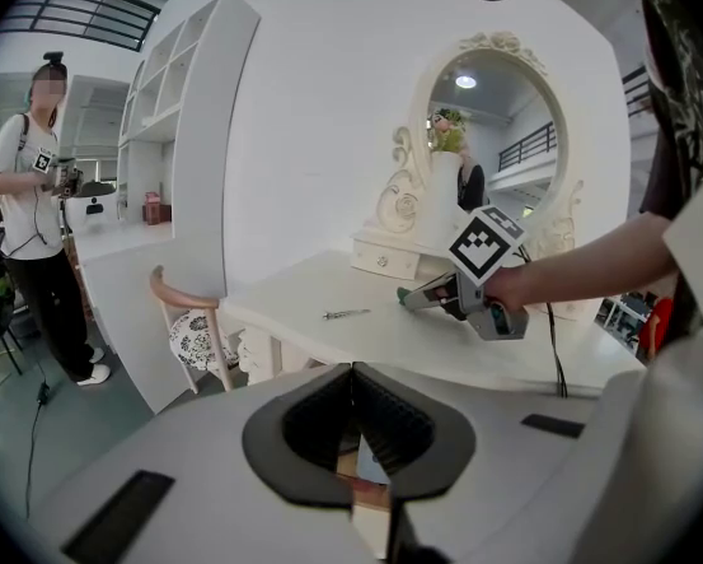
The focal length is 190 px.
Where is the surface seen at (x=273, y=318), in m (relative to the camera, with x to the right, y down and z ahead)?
(-0.109, 0.052, 0.257)

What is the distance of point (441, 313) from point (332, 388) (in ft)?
1.024

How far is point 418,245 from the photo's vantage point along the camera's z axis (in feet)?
1.530

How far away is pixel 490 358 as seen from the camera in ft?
0.762

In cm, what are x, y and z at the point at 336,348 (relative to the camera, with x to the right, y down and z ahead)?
(-1.9, 8.1, 22.7)

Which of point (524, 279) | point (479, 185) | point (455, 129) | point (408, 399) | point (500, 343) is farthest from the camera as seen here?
point (479, 185)

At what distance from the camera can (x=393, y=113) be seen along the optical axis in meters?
0.454

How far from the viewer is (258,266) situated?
2.618ft

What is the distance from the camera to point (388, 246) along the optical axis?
0.461 meters

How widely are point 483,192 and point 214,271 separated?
1.137 metres

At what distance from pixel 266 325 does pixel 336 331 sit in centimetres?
10.1

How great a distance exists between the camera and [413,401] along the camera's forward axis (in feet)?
0.225

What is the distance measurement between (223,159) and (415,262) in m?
0.911

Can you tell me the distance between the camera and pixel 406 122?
0.451 m

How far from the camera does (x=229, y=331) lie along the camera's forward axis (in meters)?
0.560

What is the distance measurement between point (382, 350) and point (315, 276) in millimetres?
239

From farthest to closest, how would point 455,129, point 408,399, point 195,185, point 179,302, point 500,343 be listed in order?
point 195,185, point 179,302, point 455,129, point 500,343, point 408,399

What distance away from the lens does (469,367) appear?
215 millimetres

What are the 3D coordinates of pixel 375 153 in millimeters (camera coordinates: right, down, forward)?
(74, -393, 514)

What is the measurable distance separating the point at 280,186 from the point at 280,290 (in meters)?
0.510

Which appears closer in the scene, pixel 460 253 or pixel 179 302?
pixel 460 253

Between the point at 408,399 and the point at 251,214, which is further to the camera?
the point at 251,214
